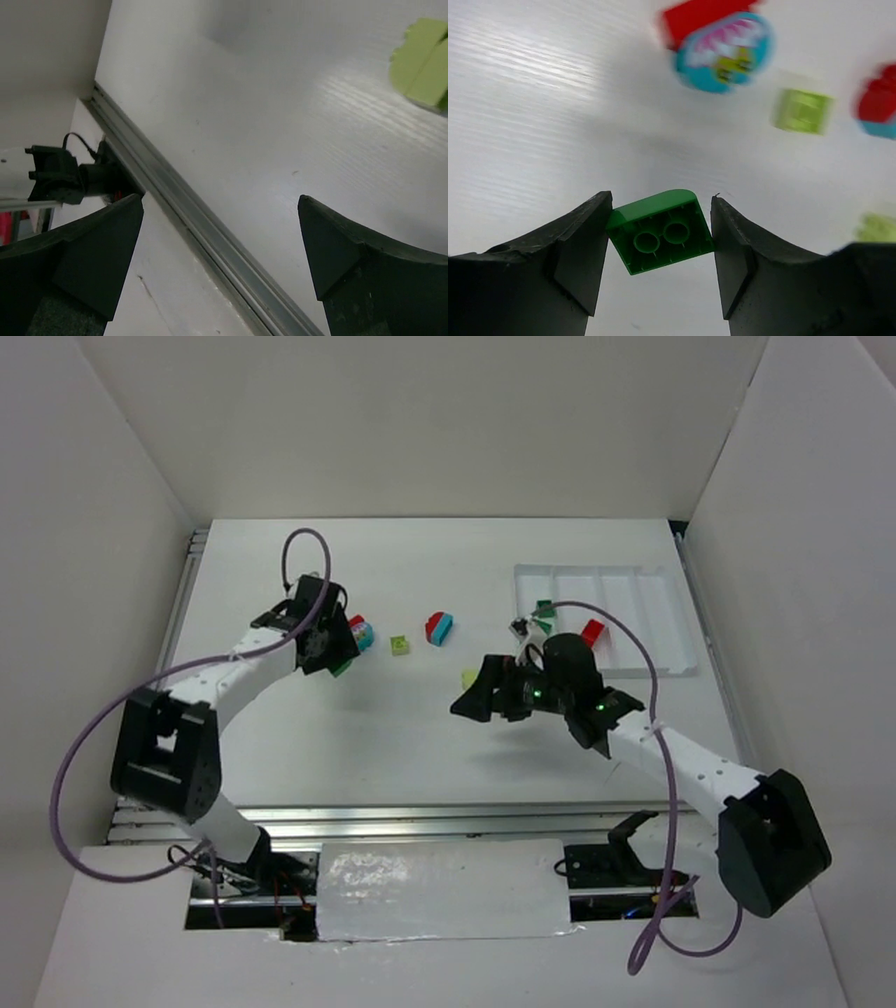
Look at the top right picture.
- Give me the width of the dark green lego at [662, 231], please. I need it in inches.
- approx. 1.8 in
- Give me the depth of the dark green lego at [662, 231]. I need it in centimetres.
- approx. 12.9 cm
